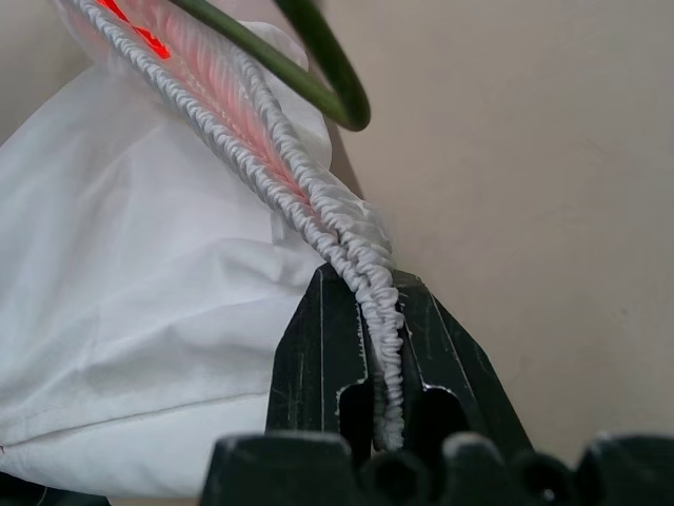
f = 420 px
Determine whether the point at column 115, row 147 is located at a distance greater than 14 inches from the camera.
no
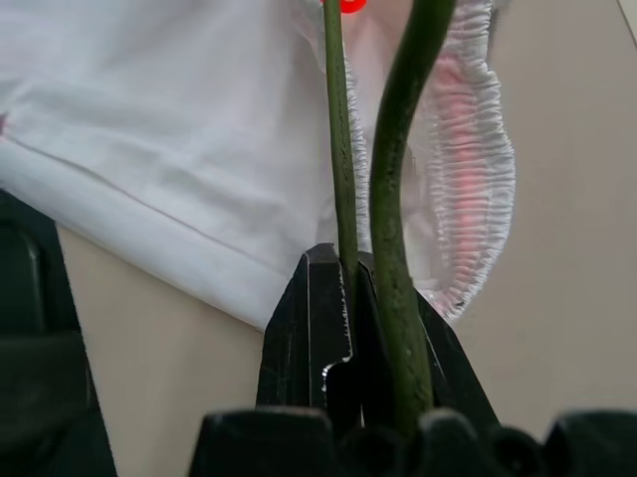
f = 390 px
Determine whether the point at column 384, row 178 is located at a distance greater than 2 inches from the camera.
yes
